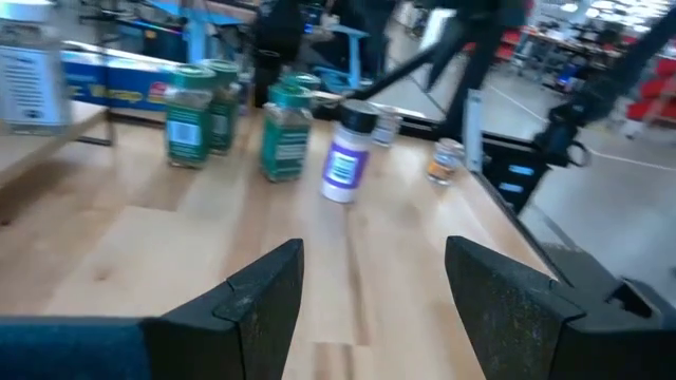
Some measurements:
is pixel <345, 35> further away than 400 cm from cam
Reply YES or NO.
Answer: NO.
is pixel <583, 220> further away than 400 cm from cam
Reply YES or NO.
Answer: NO.
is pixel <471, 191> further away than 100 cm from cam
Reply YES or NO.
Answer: NO.
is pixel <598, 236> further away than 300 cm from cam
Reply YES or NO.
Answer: NO.
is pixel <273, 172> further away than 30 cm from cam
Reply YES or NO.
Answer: YES.
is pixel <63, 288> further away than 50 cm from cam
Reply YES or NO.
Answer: NO.
